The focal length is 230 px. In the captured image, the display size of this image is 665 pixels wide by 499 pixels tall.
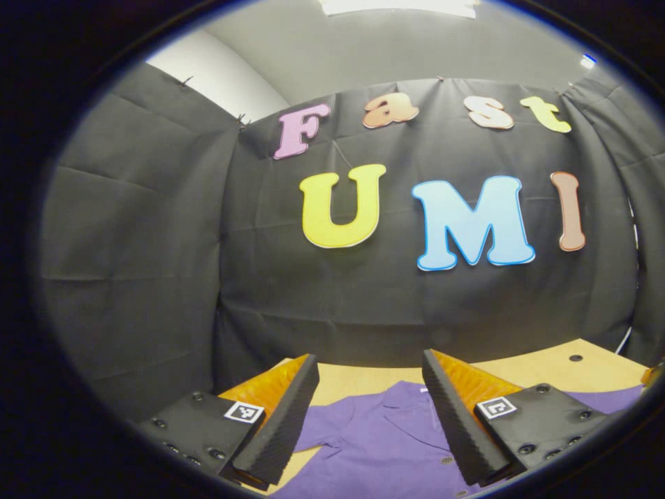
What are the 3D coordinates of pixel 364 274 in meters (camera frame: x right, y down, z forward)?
(0.041, 0.037, 0.288)

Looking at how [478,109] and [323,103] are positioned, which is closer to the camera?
[478,109]

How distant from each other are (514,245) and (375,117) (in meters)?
0.304

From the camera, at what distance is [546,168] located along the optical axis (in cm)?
18.5

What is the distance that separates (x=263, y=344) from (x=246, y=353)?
61 millimetres

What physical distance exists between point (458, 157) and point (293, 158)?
267 mm

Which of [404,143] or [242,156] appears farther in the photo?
[242,156]

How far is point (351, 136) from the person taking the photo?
31.2 centimetres

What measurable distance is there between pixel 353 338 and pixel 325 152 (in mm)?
328

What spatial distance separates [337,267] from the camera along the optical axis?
30.3 centimetres

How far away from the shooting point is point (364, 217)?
0.291m

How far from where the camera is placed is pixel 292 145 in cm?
35.7

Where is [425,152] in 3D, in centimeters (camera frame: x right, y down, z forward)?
(12.4, -15.6, 26.1)

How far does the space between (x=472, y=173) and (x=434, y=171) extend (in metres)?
0.052

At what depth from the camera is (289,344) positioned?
1.103ft

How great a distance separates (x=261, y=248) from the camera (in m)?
0.357

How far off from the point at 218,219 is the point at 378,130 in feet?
1.128

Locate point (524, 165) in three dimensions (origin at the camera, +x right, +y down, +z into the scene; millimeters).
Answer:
(260, -140, 200)

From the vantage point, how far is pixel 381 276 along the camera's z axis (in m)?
0.279

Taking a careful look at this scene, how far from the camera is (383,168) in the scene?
0.937ft

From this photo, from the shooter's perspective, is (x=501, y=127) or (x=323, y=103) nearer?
(x=501, y=127)
